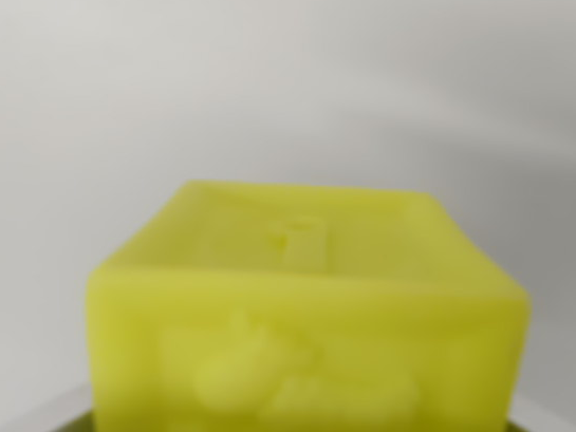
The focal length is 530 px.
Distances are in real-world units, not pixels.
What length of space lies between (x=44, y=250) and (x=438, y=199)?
0.211 m

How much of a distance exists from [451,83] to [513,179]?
0.195 feet

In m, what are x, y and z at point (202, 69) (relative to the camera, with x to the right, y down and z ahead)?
(-0.042, -0.072, 0.264)

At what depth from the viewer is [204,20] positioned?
10.12 inches

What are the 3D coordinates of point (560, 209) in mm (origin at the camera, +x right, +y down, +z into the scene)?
(142, -3, 278)

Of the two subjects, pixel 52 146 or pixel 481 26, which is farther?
pixel 52 146

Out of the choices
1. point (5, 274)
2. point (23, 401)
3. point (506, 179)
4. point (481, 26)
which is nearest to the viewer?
point (481, 26)

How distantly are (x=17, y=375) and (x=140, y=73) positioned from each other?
0.189 m

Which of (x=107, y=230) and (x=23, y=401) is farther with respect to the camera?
(x=23, y=401)

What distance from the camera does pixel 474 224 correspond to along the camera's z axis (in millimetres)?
281

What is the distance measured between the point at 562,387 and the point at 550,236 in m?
0.094

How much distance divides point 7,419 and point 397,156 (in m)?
0.274

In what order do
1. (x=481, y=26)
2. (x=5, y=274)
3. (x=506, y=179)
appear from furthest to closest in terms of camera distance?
1. (x=5, y=274)
2. (x=506, y=179)
3. (x=481, y=26)

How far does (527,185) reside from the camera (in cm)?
27.5

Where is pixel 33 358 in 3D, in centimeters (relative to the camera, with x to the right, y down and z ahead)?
(-14.6, 8.2, 31.3)

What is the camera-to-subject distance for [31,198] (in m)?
0.285

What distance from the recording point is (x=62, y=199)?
28.5cm

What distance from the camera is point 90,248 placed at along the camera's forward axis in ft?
0.959

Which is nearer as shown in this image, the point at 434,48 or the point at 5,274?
the point at 434,48

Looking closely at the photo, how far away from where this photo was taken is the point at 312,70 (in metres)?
0.262

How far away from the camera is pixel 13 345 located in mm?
311

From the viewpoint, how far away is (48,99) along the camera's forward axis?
27.0 cm
